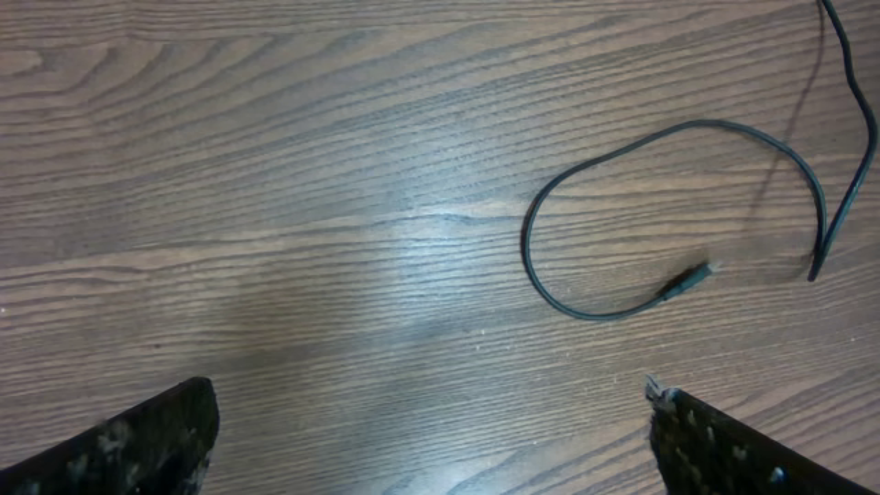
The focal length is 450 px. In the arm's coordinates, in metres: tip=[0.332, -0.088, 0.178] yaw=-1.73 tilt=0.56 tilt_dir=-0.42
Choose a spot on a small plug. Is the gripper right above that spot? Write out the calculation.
Small plug: at (697, 272)
Spot straight below the gripper: (389, 325)
Offset right in the picture ≈ 0.214 m
Offset up in the picture ≈ 0.036 m
Picture right, in the arm's axes = (cos(yaw), sin(yaw)) = (cos(-1.73), sin(-1.73)) = (-0.159, -0.987)
Picture up, in the arm's axes = (-sin(yaw), cos(yaw)) = (0.987, -0.159)
Move = offset right × picture right + offset up × picture up = 0.214 × (-0.159, -0.987) + 0.036 × (0.987, -0.159) = (0.002, -0.217) m
New position = tip + move = (0.332, -0.088) + (0.002, -0.217) = (0.334, -0.305) m
Length of the move = √(0.002² + (-0.217)²) = 0.217 m
Lined up (within 0.02 m)? 0.217 ≥ 0.02, so no
